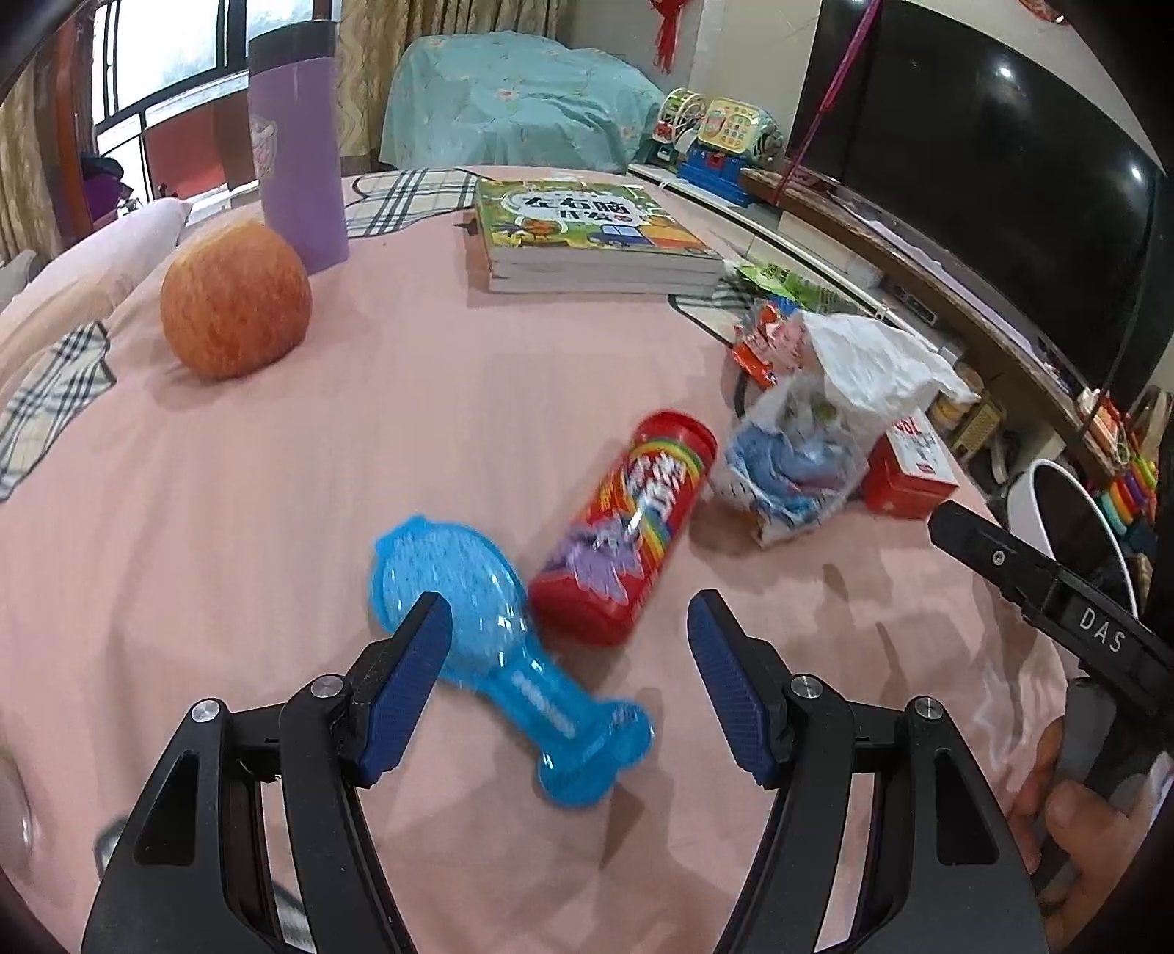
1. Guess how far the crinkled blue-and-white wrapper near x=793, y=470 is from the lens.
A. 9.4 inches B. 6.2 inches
B
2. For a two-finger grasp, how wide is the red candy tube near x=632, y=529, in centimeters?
3.1 centimeters.
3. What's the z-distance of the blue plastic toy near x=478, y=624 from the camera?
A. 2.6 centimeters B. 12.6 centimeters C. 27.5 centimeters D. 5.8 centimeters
B
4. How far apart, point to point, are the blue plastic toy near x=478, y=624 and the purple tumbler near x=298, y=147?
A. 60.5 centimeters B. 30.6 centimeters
B
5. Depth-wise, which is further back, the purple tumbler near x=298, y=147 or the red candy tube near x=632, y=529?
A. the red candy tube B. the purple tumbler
B
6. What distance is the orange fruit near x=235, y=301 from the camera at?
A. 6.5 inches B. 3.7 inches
A
